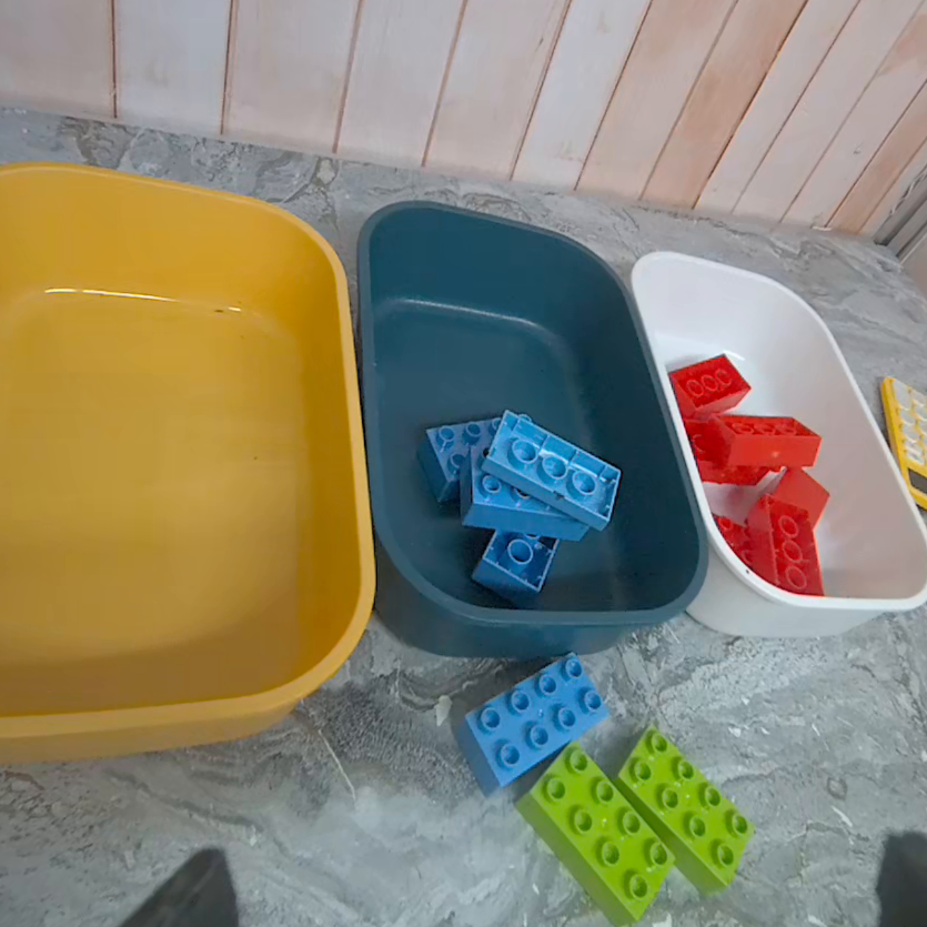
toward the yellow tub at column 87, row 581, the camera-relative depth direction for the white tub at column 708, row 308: closer
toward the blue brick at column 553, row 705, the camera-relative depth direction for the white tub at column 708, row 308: closer
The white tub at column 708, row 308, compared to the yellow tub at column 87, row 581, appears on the right side in the image.
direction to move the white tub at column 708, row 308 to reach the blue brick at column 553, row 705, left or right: left
